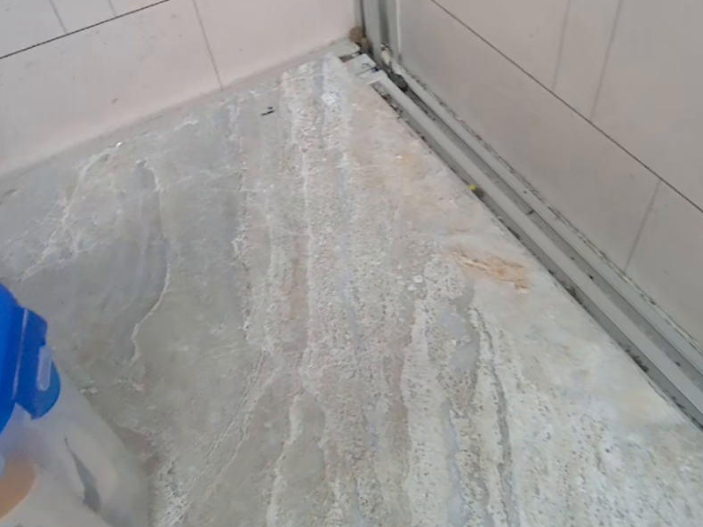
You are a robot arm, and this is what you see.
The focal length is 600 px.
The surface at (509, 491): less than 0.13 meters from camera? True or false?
False.

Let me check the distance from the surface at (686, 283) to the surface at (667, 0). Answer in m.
0.148

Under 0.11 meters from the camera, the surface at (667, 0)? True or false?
False.

